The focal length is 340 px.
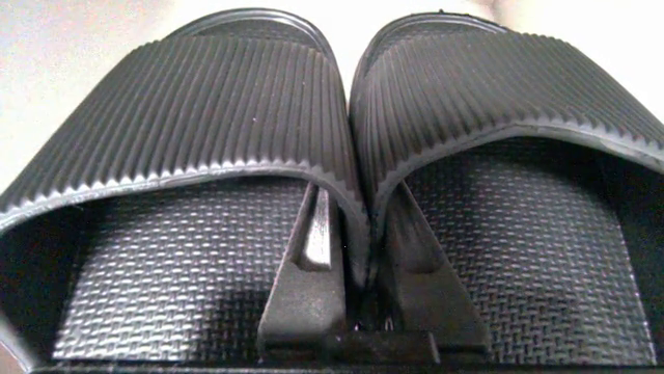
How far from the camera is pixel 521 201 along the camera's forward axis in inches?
5.31

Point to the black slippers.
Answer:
[341,155]
